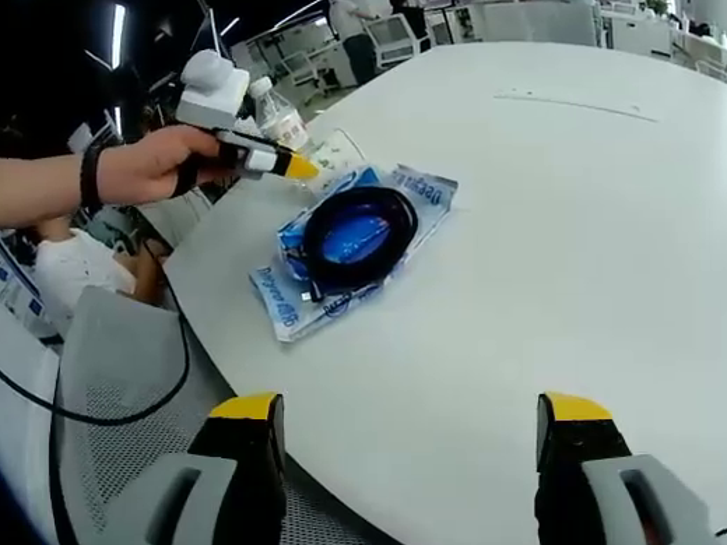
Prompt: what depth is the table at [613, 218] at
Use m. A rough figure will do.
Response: 0.19 m

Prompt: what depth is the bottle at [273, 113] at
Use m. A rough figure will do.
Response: 0.34 m

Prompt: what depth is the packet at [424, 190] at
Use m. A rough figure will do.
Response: 0.28 m

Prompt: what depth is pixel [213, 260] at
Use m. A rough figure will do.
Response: 0.41 m

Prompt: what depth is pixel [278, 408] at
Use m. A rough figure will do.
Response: 0.10 m

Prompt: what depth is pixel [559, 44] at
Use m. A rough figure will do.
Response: 0.58 m

